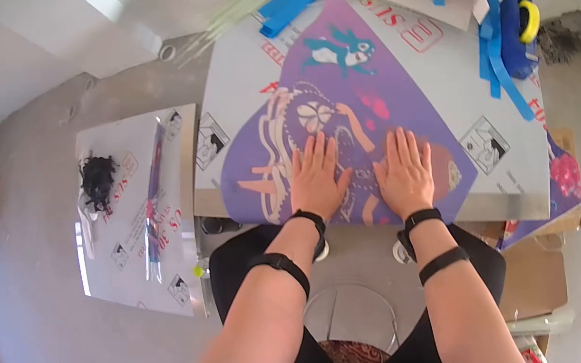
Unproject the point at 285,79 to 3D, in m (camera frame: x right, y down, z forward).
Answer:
(-0.019, -0.217, 0.605)

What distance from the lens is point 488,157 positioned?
0.492 metres

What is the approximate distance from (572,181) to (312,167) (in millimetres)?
932

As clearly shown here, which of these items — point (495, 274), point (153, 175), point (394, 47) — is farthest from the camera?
point (153, 175)

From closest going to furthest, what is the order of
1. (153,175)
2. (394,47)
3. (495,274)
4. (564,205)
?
1. (495,274)
2. (394,47)
3. (564,205)
4. (153,175)

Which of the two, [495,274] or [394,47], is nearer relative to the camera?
[495,274]

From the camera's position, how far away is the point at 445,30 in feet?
1.754

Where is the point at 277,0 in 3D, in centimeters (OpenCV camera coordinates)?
(-5.9, -43.8, 62.1)

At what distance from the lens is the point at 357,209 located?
0.541 m

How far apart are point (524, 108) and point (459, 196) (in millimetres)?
266

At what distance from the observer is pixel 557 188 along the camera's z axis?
69.1 centimetres

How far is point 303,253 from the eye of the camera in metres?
0.414

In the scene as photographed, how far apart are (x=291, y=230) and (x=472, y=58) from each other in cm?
53.1

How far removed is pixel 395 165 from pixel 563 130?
807 mm

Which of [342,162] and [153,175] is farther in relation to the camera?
[153,175]

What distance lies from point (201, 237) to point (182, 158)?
11.73 inches

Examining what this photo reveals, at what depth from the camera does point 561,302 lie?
0.677 metres

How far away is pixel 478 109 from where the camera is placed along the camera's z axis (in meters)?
0.503

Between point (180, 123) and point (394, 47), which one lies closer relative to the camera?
point (394, 47)

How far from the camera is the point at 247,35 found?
1.064 m

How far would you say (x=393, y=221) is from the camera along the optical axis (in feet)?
1.731

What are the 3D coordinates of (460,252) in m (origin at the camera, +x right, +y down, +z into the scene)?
(0.236, 0.103, 0.354)

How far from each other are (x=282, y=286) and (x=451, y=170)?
396mm
